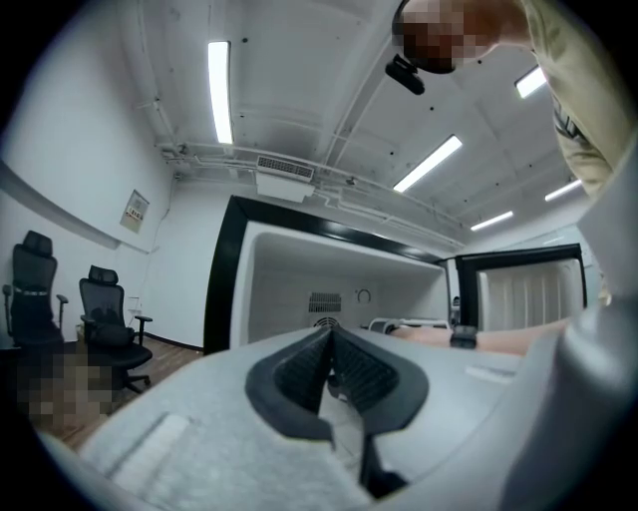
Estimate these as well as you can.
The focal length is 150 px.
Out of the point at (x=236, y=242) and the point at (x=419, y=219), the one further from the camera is the point at (x=419, y=219).
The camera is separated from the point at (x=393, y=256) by 0.21 m.
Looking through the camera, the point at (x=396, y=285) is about 0.38 m away.
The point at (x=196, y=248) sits 2.11 m from the camera.
